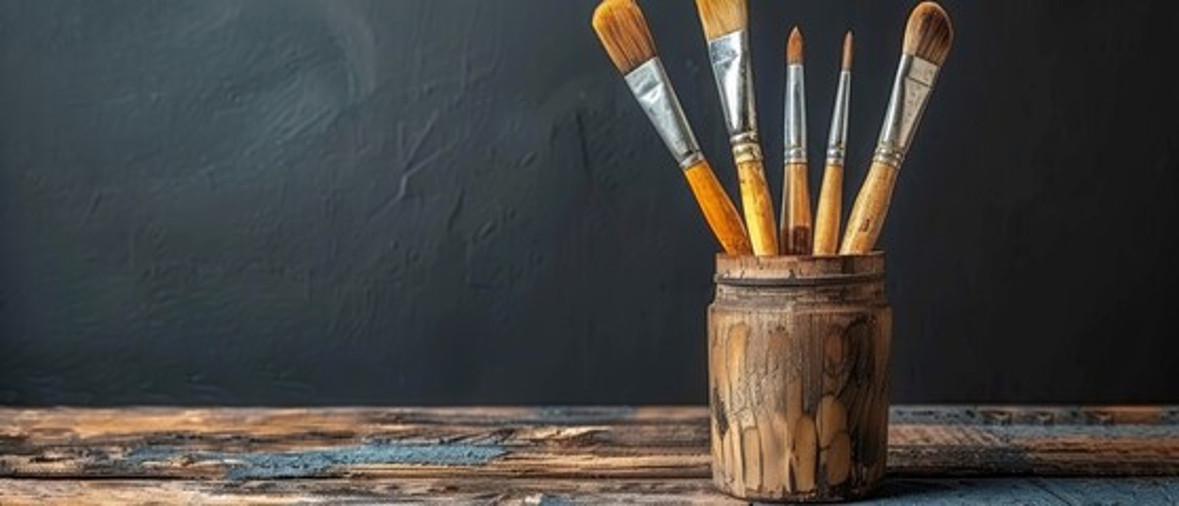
What's the biggest dimension of the container rim @ x=798, y=270? Round it.
Answer: About 8 centimetres.
How far from the camera would you say the metal ferrule @ x=735, y=85 is? Round it.
Answer: Roughly 88 centimetres from the viewpoint.
Would a ruler show the metal ferrule @ x=735, y=85 as wider than 3.5 centimetres? Return a boolean.
Answer: False
If you measured the metal ferrule @ x=735, y=85 with a tape, what would you get along its longest side? Round it.
Answer: Looks like 6 centimetres.
What depth would a depth sensor at the camera report for the silver ferrule @ x=905, y=108? Round it.
Answer: Close to 88 centimetres.
